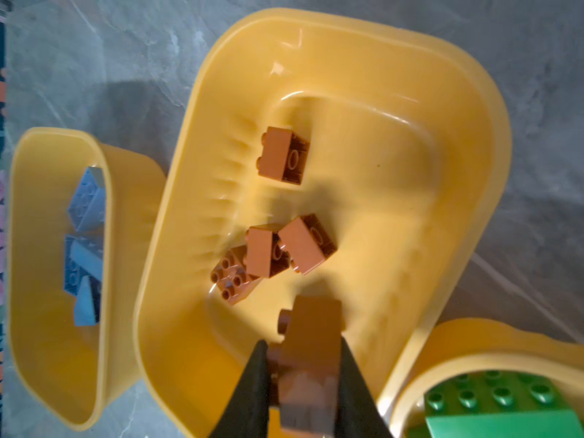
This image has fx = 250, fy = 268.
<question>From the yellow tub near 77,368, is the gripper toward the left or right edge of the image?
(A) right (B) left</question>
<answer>A</answer>
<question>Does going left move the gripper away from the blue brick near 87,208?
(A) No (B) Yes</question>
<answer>A</answer>
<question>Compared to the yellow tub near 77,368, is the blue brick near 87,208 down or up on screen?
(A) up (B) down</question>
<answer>A</answer>
